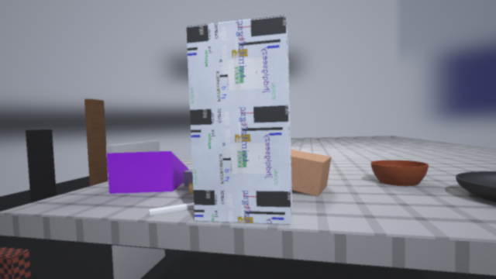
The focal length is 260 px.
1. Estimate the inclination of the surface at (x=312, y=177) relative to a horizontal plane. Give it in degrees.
~90 degrees
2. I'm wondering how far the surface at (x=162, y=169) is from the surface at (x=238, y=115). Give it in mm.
~200 millimeters
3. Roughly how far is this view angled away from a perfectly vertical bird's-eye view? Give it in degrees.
~87 degrees
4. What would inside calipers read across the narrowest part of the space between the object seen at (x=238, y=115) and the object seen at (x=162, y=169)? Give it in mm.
~110 millimeters
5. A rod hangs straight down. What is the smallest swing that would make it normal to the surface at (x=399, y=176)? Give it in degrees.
~68 degrees
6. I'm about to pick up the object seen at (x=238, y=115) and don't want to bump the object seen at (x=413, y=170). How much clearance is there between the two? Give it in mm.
~181 millimeters
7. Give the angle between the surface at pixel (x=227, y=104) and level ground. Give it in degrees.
~90 degrees
